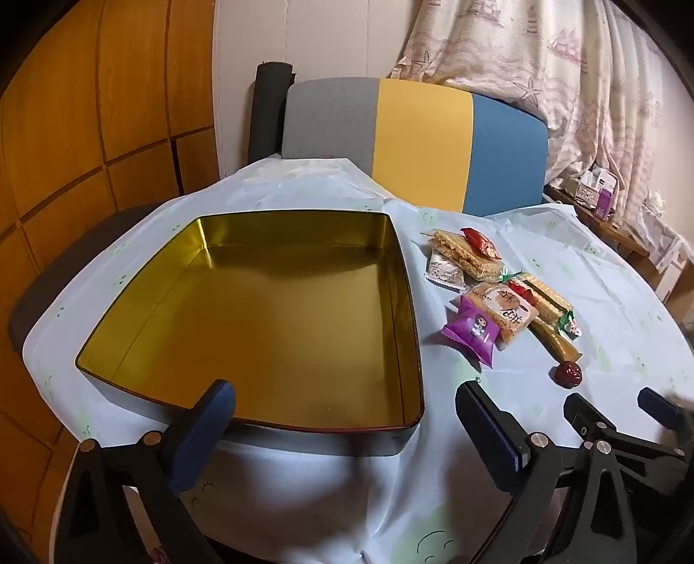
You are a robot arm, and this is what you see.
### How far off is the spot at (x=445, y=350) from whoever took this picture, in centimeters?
22.8

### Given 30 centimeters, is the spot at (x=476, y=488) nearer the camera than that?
yes

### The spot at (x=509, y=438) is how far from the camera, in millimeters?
62

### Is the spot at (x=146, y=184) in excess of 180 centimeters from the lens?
no

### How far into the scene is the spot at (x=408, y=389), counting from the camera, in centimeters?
17.7

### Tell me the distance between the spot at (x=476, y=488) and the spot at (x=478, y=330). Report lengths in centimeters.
13.4

